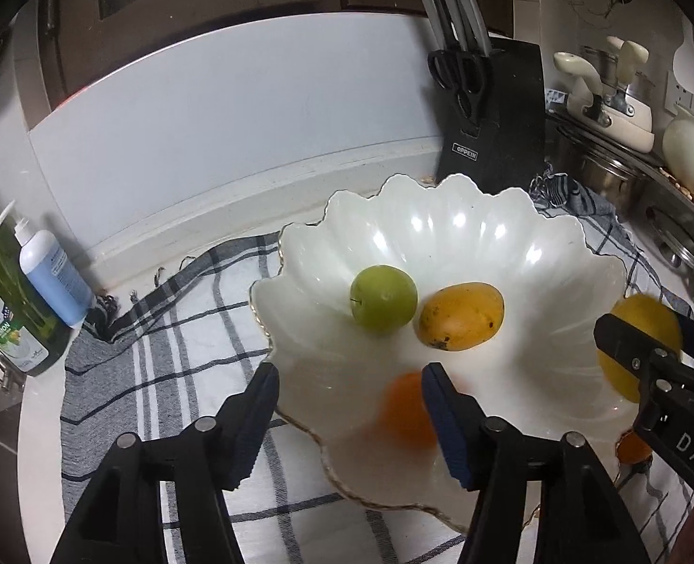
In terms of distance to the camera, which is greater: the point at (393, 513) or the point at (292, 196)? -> The point at (292, 196).
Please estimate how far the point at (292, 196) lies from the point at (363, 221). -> That's roughly 13.5 centimeters.
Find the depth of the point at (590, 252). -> About 18.8 centimeters from the camera.
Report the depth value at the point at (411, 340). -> Maybe 21.0 centimeters.
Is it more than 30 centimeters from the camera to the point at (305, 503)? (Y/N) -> N
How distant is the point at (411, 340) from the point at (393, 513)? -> I get 12.5 centimeters.
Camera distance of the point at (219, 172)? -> Approximately 30.2 centimeters.
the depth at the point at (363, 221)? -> The point at (363, 221) sits about 25.3 centimeters away.
